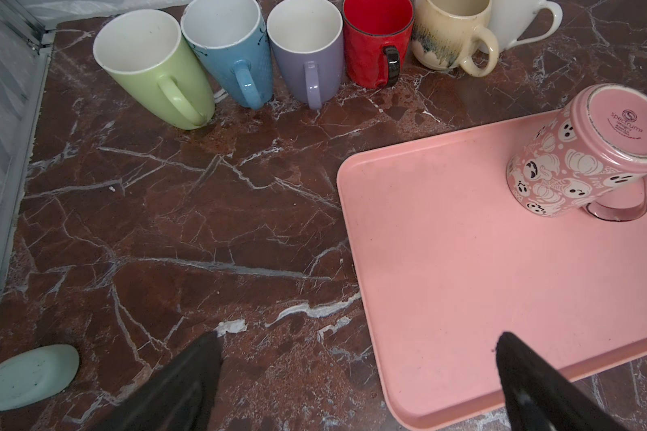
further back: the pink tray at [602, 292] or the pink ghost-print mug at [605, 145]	the pink tray
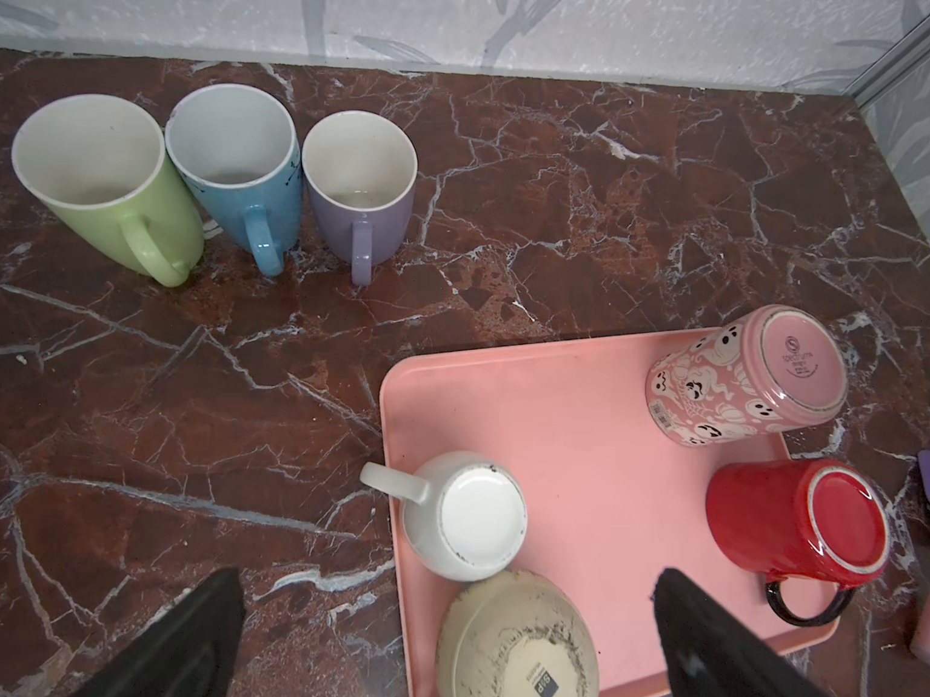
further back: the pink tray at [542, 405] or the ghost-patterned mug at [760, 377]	the pink tray
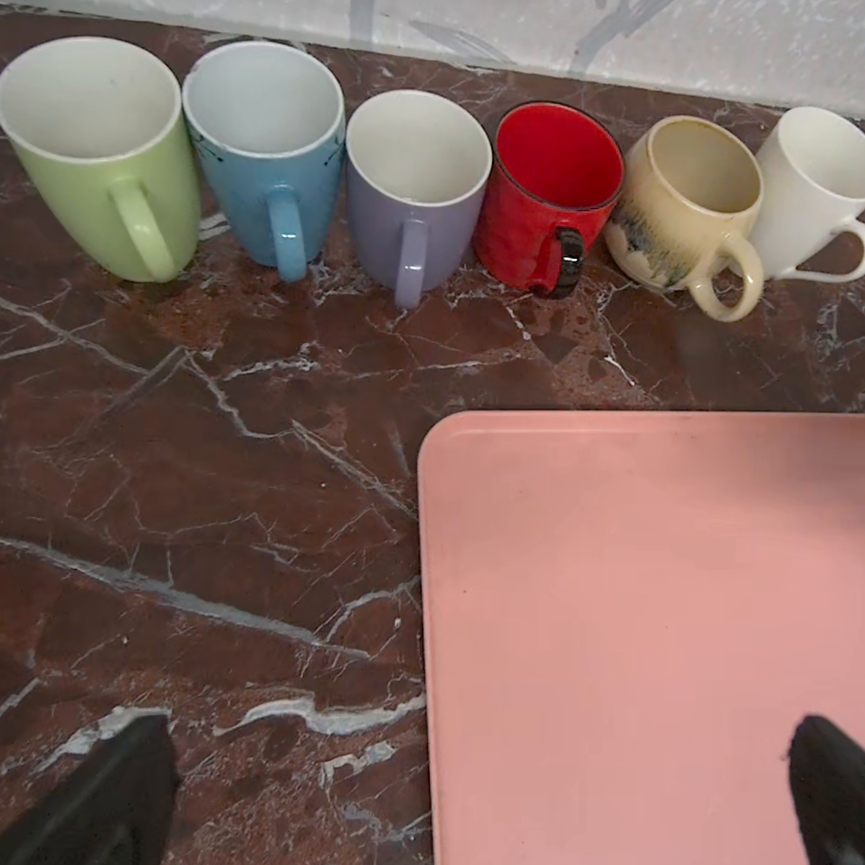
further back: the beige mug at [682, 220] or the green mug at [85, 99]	the beige mug
